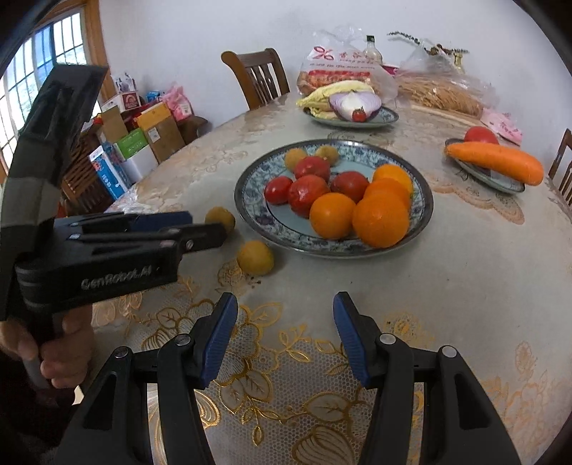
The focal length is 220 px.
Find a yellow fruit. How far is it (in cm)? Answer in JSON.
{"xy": [255, 259], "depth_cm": 13.6}
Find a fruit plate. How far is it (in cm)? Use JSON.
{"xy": [277, 223], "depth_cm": 16.9}
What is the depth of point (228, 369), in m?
0.107
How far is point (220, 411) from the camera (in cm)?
8.9
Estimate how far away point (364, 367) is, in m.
0.065
